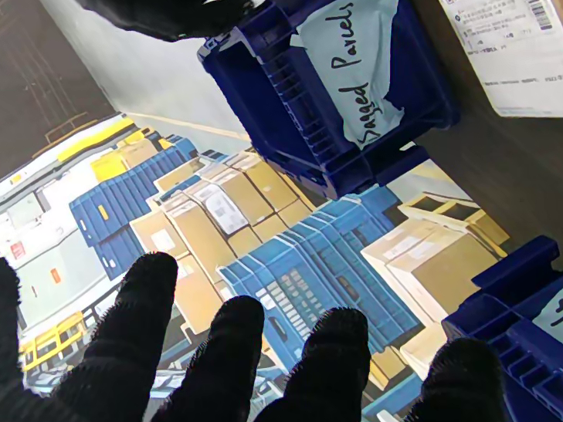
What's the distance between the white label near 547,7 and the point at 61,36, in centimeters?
Approximately 82.5 cm.
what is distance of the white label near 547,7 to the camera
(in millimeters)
It's roughly 243 mm from the lens.
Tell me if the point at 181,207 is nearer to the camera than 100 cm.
Yep.
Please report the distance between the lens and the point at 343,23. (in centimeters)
Depth: 37.1 cm.
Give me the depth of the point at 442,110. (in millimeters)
It's 413 mm away.
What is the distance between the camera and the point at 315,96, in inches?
The depth is 14.9 in.
